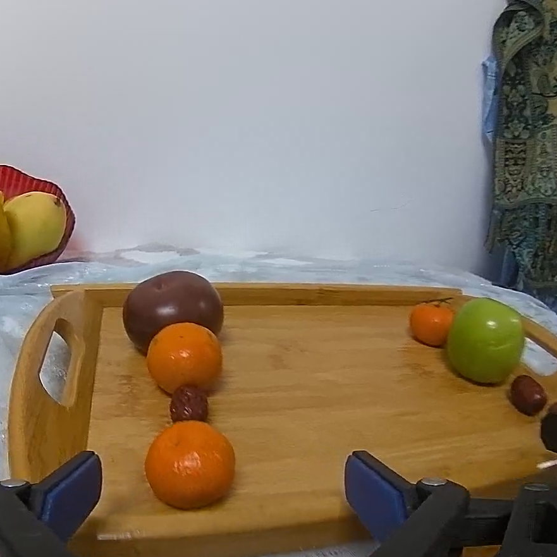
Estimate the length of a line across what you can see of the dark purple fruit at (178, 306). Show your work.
Physical size: about 6.5 cm
Edge pixels: (122, 321), (219, 296)
Size in the image = sqrt((219 - 122)^2 + (321 - 296)^2) = 100 px
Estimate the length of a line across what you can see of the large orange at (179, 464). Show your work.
Physical size: about 3.6 cm
Edge pixels: (145, 464), (234, 464)
Size in the image = 234 - 145 = 89 px
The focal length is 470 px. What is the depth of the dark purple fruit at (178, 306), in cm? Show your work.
Distance = focal length * physical size / size in the image = 470 * 6.5 / 100 = 30.6 cm
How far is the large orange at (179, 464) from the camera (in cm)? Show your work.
Distance = focal length * physical size / size in the image = 470 * 3.6 / 89 = 19.0 cm
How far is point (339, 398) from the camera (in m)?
0.276
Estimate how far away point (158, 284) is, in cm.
30.2
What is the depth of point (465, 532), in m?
0.087
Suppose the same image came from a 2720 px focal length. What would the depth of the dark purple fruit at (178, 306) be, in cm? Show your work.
Distance = focal length * physical size / size in the image = 2720 * 6.5 / 100 = 176.8 cm
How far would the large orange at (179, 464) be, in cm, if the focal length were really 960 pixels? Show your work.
Distance = focal length * physical size / size in the image = 960 * 3.6 / 89 = 38.8 cm
